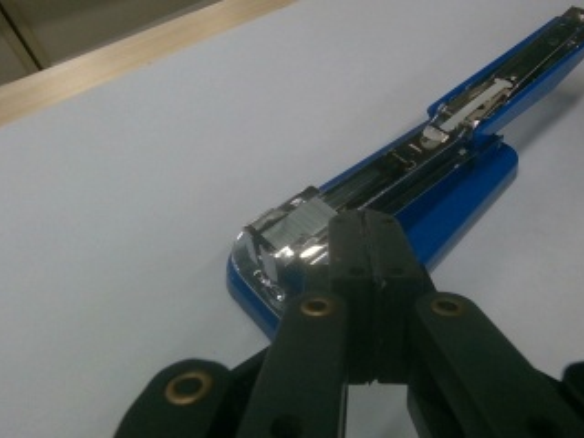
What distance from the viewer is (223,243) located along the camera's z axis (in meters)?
0.168

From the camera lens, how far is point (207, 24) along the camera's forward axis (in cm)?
35.9

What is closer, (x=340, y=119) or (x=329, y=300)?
(x=329, y=300)

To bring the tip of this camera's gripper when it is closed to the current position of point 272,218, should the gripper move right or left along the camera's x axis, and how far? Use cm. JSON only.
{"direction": "left", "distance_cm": 2.4}

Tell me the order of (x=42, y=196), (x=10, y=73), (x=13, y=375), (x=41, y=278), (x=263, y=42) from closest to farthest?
1. (x=13, y=375)
2. (x=41, y=278)
3. (x=42, y=196)
4. (x=263, y=42)
5. (x=10, y=73)

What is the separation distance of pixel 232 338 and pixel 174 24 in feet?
1.066

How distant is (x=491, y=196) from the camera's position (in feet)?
0.530

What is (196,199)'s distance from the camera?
18.7cm

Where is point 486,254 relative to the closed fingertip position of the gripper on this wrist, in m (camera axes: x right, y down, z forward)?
(0.058, 0.006, 0.038)

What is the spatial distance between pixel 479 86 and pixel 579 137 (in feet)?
0.223

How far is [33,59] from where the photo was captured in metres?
1.185

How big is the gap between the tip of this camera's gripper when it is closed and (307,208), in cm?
1.9

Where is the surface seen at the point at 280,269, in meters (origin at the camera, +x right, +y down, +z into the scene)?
(-0.003, 0.012, 0.097)

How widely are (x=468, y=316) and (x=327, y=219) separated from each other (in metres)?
0.047

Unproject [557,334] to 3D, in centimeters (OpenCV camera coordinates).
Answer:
(9.0, 3.9, 12.7)

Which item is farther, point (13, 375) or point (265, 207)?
point (265, 207)

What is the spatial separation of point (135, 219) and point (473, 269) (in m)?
0.144

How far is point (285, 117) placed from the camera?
221mm

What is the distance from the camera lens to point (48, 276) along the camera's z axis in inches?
6.56

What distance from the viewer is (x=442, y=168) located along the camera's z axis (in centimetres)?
15.2

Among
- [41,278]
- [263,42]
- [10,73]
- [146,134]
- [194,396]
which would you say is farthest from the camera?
[10,73]

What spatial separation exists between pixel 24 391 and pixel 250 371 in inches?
4.34

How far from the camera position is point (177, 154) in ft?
0.684

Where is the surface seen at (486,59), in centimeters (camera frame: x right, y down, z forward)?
(12.3, -10.1, 24.1)

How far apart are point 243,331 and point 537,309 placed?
10.4 cm

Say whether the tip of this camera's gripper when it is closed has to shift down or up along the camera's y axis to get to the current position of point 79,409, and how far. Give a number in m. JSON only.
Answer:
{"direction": "down", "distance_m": 0.053}

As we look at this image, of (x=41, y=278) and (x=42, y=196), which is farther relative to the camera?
(x=42, y=196)
